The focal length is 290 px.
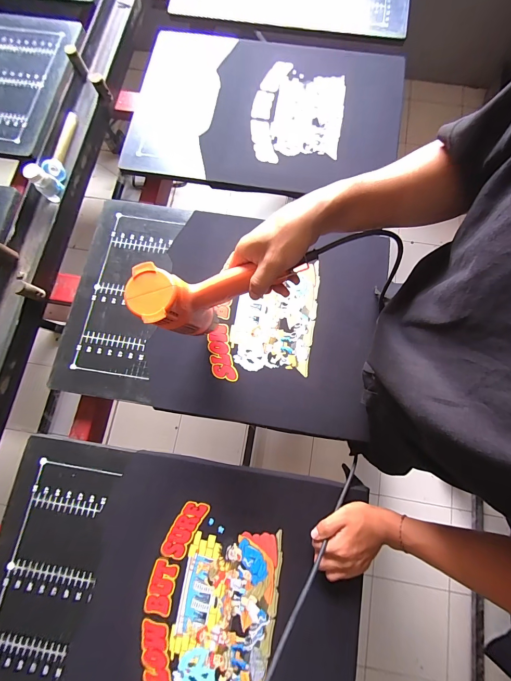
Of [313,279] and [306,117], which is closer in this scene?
[313,279]

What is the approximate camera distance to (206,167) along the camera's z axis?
629 mm

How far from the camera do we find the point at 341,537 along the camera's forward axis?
0.436 meters

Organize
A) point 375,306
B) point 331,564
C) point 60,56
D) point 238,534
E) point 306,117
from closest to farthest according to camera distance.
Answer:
point 331,564
point 238,534
point 375,306
point 306,117
point 60,56

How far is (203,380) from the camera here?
0.546 metres

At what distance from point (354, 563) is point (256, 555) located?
0.508 ft

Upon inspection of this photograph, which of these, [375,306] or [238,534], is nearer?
[238,534]

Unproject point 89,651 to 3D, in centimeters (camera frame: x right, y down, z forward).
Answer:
(-25.2, 47.7, 48.5)

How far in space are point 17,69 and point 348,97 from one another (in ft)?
2.654

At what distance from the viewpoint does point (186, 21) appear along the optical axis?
734mm

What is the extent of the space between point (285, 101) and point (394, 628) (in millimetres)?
1983

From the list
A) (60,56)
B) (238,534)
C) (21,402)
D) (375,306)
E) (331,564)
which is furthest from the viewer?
(21,402)

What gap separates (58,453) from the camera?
54.1cm

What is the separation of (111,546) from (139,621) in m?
0.121

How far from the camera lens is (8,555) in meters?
0.518

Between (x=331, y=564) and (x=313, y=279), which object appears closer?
(x=331, y=564)

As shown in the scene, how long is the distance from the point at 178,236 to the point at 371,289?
0.401 metres

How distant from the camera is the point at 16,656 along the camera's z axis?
0.493 meters

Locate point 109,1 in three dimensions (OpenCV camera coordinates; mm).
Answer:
(-374, -880, 759)

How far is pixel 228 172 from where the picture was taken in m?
0.625

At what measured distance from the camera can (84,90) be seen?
0.719m

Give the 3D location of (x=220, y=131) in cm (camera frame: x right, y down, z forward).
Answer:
(-7.4, -46.7, 64.4)

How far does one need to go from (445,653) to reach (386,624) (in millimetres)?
270
